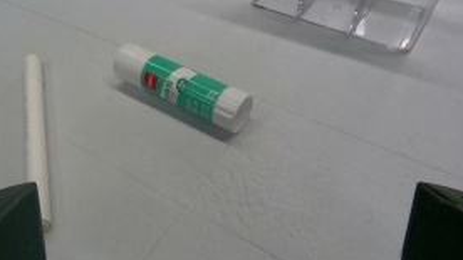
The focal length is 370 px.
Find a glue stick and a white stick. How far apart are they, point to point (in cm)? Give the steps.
Glue stick: pixel (195, 93), depth ≈ 22.2 cm
White stick: pixel (37, 163), depth ≈ 22.0 cm
Difference in the image plane ≈ 10.4 cm
Depth difference = 22.2 - 22.0 = 0.2 cm
Total distance = √(difference in the image plane² + depth difference²) = √(10.4² + 0.2²) = 10.4 cm
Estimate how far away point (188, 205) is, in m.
0.207
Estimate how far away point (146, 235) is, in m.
0.199
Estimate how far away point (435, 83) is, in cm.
23.9
